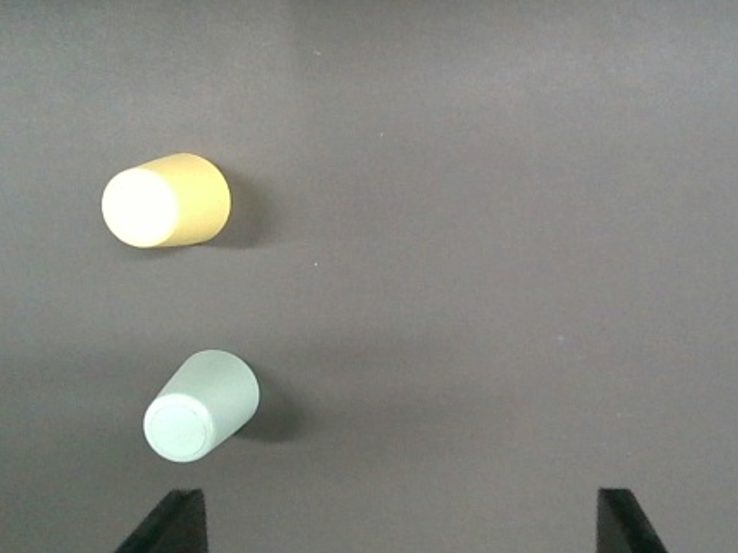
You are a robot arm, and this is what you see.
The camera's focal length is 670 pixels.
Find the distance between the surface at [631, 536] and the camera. 121 millimetres
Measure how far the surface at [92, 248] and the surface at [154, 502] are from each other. 240 millimetres
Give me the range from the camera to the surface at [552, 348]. 560 millimetres
